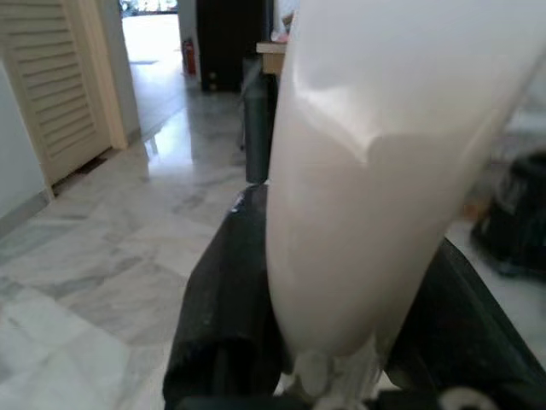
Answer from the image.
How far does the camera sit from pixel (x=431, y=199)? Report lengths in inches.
2.4 inches
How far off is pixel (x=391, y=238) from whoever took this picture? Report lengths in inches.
2.6 inches
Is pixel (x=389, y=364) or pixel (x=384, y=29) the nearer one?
pixel (x=384, y=29)
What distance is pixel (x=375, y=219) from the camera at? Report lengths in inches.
2.6 inches
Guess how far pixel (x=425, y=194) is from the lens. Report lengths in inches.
2.4 inches
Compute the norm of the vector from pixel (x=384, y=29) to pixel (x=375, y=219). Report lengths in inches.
1.3 inches
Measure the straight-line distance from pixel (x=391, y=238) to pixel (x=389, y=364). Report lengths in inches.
1.1 inches
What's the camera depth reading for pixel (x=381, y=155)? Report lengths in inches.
2.3 inches
